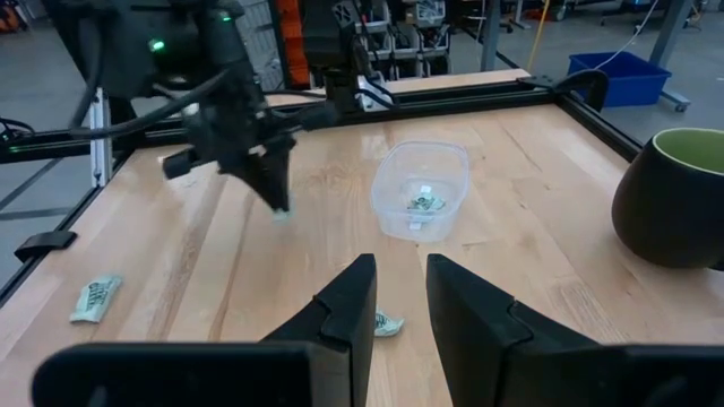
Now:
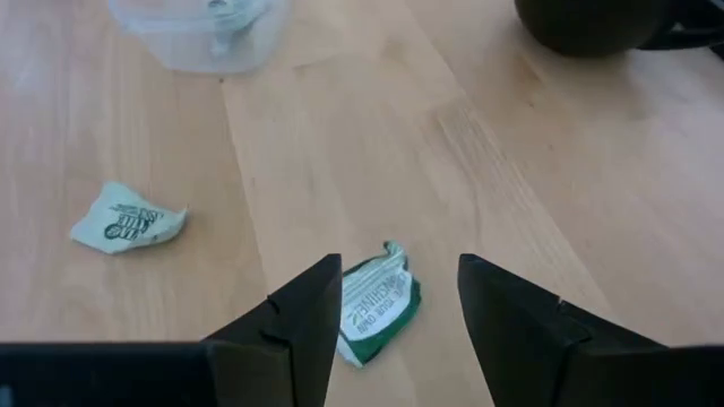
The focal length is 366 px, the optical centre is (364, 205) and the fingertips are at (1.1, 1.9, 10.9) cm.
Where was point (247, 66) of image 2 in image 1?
[433, 239]
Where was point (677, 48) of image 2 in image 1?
out of view
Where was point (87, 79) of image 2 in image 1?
[338, 231]
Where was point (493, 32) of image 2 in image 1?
[599, 241]
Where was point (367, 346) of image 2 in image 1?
out of view
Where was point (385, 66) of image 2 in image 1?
[522, 252]
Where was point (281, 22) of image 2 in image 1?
[454, 217]
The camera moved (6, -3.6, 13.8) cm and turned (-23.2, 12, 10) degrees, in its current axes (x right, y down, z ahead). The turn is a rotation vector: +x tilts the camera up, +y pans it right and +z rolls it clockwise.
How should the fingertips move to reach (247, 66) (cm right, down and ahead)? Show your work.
Same point in image 1: (433, 239)
Lens distortion: small
With the camera's turn undone = (433, 239) rotated by (23.2, -12, -10) degrees = (348, 81)
Parallax in x = 348 - 247 = 101 px
Pixels from centre = 348 - 364 = -16 px
Depth = (focal length × move right - pixels from centre × move ahead) / parallax = (366 × 6 - (-16) × 13.8) / 101 = (2196 - (-220.8)) / 101 = 2416.8 / 101 = 23.9 cm
Right of the camera = (x - centre x) × depth / focal length = (247 - 364) × 23.9 / 366 = -7.6 cm
Down from the camera = (y - centre y) × depth / focal length = (66 - 205) × 23.9 / 366 = -9.1 cm
Offset = (right, down, depth) - fingertips = (-7.6, -9.1, 23.9) - (1.1, 1.9, 10.9) = (-8.7, -11.0, 13.0) cm
Is that point where the fingertips would close? no
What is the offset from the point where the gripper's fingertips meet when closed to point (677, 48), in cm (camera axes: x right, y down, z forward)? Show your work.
Same point in image 1: out of view, so can't triangulate
Estimated depth ≈ 20.4 cm
Right of the camera ≈ 17.6 cm
Down from the camera ≈ -8.9 cm
Offset = (right, down, depth) - fingertips = (17.6, -8.9, 20.4) - (1.1, 1.9, 10.9) = (16.5, -10.8, 9.5) cm
Is that point where the fingertips would close? no
